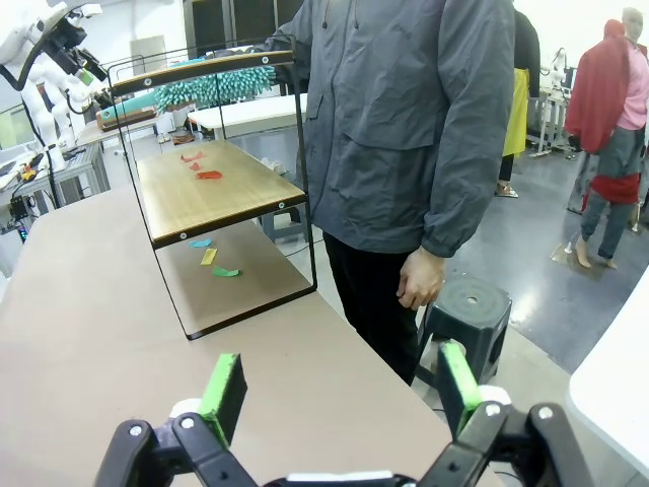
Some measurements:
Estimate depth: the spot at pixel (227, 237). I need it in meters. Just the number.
0.72
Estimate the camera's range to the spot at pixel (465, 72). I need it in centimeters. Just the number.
44
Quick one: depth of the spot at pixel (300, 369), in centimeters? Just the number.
43
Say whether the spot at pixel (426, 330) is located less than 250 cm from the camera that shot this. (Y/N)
Y
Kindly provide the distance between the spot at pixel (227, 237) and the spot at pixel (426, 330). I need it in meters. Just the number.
0.76
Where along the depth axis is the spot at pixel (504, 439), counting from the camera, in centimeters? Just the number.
9
